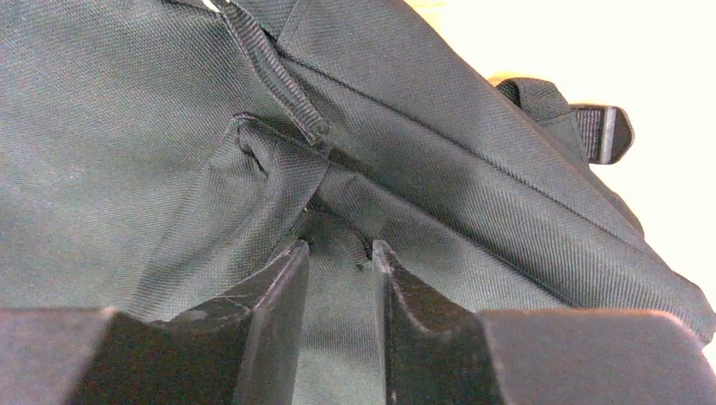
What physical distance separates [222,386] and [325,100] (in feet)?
0.290

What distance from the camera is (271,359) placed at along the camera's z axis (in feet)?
0.301

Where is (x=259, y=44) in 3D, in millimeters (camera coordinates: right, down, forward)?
(-29, -48, 111)

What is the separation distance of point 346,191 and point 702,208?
21.1 centimetres

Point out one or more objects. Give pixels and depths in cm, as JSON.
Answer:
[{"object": "bag", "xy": [127, 169], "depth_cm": 15.5}, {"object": "webbing strap", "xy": [275, 71], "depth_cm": 11.3}]

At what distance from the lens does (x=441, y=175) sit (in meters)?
0.129

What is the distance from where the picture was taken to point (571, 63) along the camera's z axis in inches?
7.41

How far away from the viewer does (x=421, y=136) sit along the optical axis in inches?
4.82

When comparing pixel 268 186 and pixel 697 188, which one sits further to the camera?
pixel 697 188

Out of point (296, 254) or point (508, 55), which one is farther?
point (508, 55)

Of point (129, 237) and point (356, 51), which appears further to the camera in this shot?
point (129, 237)

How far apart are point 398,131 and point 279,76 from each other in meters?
0.043

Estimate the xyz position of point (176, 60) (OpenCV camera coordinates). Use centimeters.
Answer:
(-6.2, -4.9, 12.6)

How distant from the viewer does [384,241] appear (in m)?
0.141

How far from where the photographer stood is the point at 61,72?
12.9 centimetres

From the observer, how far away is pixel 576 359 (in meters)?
0.031

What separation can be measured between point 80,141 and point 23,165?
3.3 cm

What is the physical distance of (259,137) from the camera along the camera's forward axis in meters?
0.134
